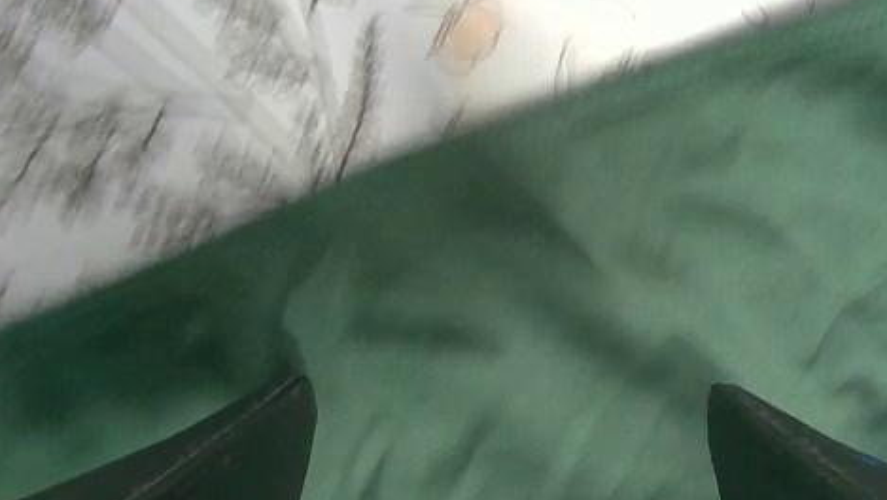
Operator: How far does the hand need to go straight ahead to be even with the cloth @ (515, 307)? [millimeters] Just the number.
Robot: 27
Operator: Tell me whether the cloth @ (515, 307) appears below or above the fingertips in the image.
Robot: above
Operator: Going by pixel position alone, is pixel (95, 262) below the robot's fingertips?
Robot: no
